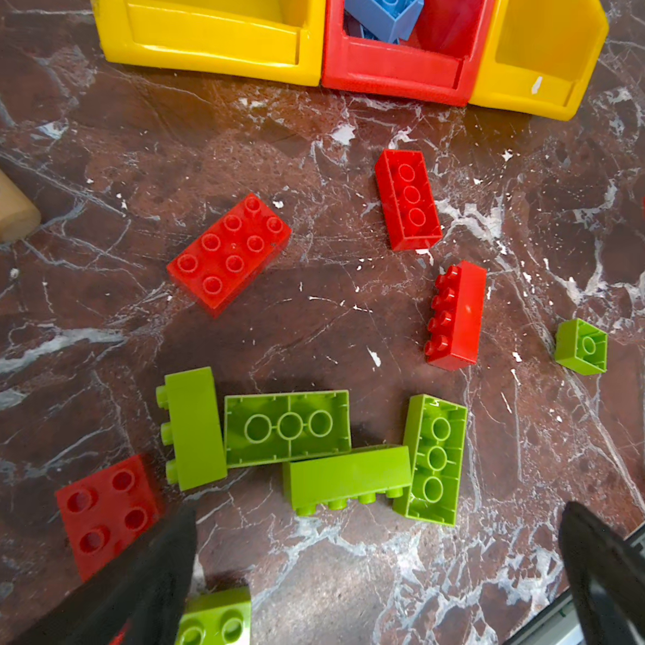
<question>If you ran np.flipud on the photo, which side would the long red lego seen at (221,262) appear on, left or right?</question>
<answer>left</answer>
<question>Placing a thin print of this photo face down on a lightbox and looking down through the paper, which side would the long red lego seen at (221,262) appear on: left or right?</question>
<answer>right</answer>
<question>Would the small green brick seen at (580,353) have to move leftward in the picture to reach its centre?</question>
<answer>yes</answer>
